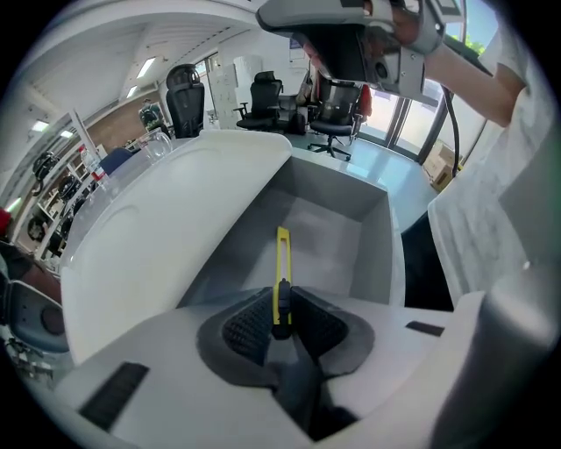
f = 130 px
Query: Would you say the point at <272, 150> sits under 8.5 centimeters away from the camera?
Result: No
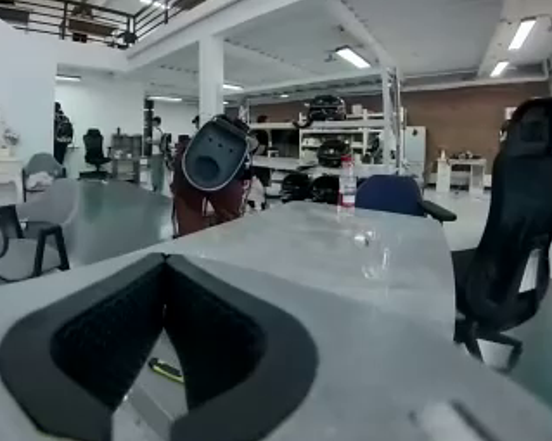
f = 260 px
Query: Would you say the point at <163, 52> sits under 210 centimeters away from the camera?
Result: No
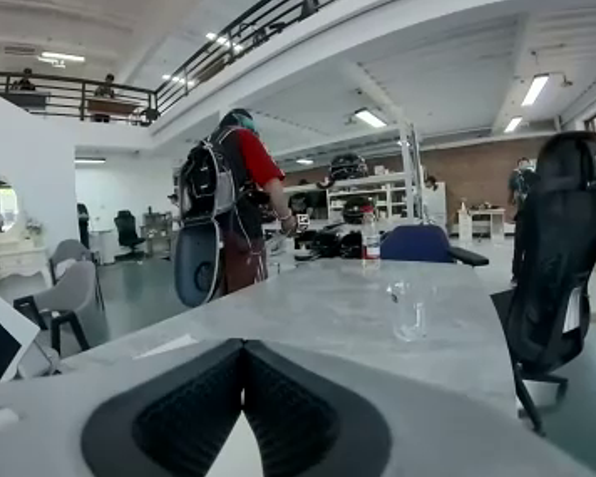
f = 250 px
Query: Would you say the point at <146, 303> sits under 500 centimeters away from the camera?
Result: Yes
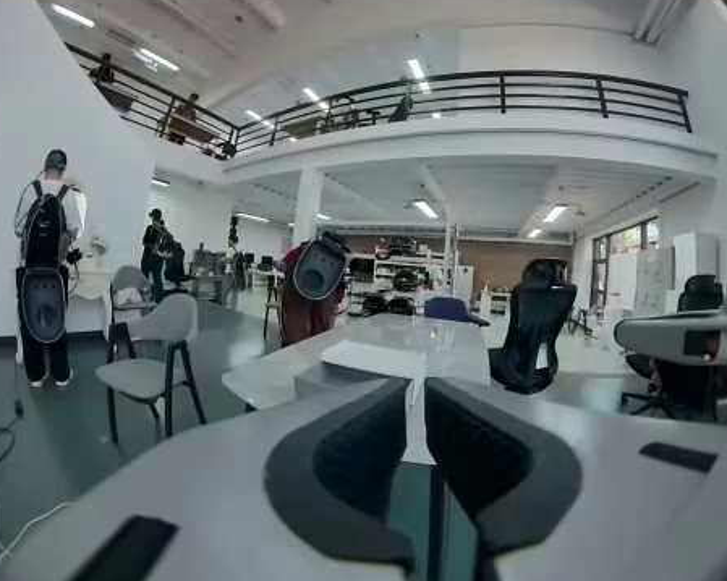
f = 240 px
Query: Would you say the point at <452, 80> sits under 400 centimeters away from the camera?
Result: Yes
